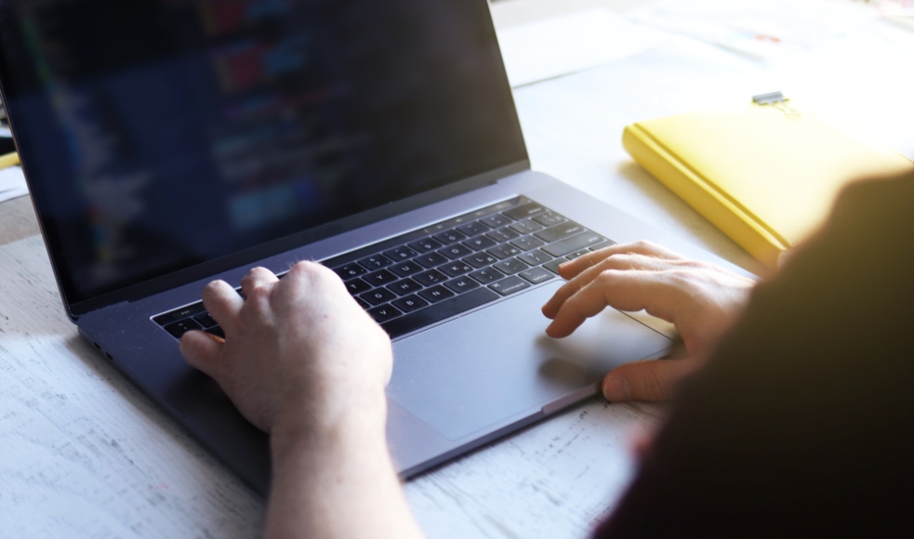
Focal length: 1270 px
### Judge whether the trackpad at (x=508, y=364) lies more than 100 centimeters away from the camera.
No

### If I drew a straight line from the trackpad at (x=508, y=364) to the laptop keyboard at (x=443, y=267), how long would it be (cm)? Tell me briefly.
Between the trackpad at (x=508, y=364) and the laptop keyboard at (x=443, y=267), the distance is 11.0 centimeters.

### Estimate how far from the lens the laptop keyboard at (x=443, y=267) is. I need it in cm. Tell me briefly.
In camera coordinates, the laptop keyboard at (x=443, y=267) has a depth of 73.8 centimeters.

